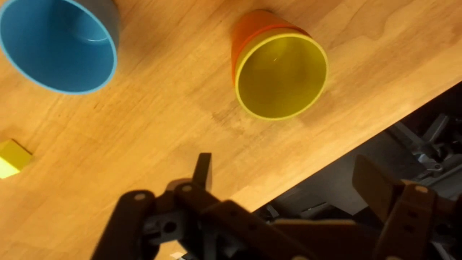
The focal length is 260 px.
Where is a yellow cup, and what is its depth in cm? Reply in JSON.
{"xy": [279, 75], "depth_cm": 27.3}
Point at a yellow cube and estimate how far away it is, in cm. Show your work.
Location: (15, 156)
Endpoints: (15, 142), (15, 173)
Size in the image = 173 - 142 = 31 px
Real size: about 3.9 cm
Depth = focal length * real size / size in the image = 260 * 3.9 / 31 = 32.7 cm
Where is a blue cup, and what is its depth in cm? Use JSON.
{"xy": [60, 33], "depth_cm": 25.0}
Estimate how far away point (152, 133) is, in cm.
36.2
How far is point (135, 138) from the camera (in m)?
0.36
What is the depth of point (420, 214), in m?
0.09
